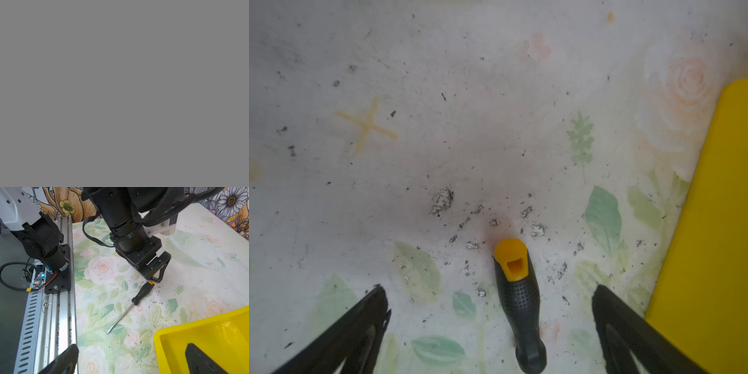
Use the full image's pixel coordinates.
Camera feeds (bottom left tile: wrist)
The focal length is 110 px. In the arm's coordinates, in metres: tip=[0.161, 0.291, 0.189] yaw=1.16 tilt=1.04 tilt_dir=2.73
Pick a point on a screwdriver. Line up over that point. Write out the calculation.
Screwdriver: at (137, 297)
Spot straight below the gripper: (131, 356)
Offset right in the image ≈ 0.018 m
Offset up in the image ≈ 0.130 m
Image right, in the arm's axes = (cos(yaw), sin(yaw)) = (cos(1.16), sin(1.16)) = (0.399, 0.917)
Image up, in the arm's axes = (-sin(yaw), cos(yaw)) = (-0.917, 0.399)
Move = offset right · image right + offset up · image up = 0.018 · (0.399, 0.917) + 0.130 · (-0.917, 0.399) = (-0.112, 0.068) m
Target = tip + move = (0.161, 0.291) + (-0.112, 0.068) = (0.049, 0.359) m
Length of the move = √((-0.112)² + 0.068²) = 0.131 m
Lined up to begin with (within 0.02 m)? 0.131 ≥ 0.02, so no
